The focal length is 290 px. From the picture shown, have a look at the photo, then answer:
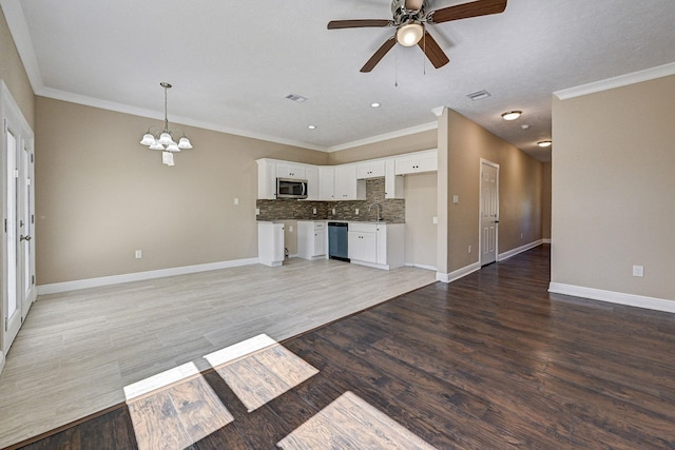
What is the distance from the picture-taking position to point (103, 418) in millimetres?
1580

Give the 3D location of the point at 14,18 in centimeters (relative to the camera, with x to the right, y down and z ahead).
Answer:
(-264, -169, 236)

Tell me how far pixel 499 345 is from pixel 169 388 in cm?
251

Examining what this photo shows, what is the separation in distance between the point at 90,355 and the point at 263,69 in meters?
3.13

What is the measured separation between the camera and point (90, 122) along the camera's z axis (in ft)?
13.4

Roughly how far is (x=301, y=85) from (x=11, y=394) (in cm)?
371

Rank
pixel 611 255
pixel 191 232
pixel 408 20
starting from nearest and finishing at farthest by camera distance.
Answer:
pixel 408 20 < pixel 611 255 < pixel 191 232

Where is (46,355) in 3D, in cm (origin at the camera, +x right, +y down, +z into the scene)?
(-228, 102, 226)

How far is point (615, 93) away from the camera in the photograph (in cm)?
346

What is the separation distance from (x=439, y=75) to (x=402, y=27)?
146 cm

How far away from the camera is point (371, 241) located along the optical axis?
18.4ft

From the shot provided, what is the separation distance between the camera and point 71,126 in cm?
394

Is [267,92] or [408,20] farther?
[267,92]

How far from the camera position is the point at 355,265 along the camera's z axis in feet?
19.3

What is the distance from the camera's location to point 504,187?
652 cm

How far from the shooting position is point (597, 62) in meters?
3.05

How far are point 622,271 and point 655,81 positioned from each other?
218cm

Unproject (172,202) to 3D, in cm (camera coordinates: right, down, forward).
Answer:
(-278, -37, 487)

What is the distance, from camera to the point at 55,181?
3838mm

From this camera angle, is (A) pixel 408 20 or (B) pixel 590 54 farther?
(B) pixel 590 54

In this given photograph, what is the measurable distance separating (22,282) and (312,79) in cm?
382

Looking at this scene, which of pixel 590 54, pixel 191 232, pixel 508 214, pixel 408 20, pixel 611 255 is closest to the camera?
pixel 408 20

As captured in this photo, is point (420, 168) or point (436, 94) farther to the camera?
point (420, 168)
